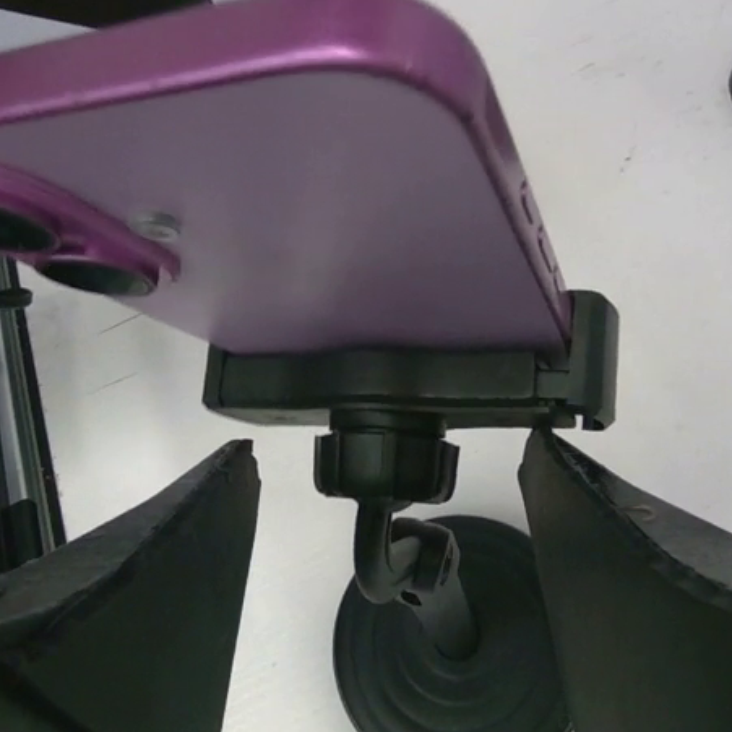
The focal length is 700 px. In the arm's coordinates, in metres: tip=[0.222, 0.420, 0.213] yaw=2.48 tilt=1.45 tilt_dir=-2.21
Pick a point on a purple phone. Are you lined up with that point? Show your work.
Purple phone: pixel (241, 163)
Going straight down, the gripper lands at: (391, 447)
Offset right in the picture ≈ -0.001 m
Offset up in the picture ≈ -0.006 m, after correcting for the viewing angle (in raw pixels, the point is above the landing spot)
Picture right, in the arm's axes = (cos(yaw), sin(yaw)) = (cos(2.48), sin(2.48)) = (-0.789, 0.614)
Picture up, in the arm's axes = (-sin(yaw), cos(yaw)) = (-0.614, -0.789)
Move = offset right × picture right + offset up × picture up = -0.001 × (-0.789, 0.614) + (-0.006) × (-0.614, -0.789) = (0.004, 0.004) m
Target = tip + move = (0.222, 0.420) + (0.004, 0.004) = (0.226, 0.424) m
Length of the move = √(0.004² + 0.004²) = 0.006 m
Lined up (within 0.02 m)? 0.006 < 0.02, so yes
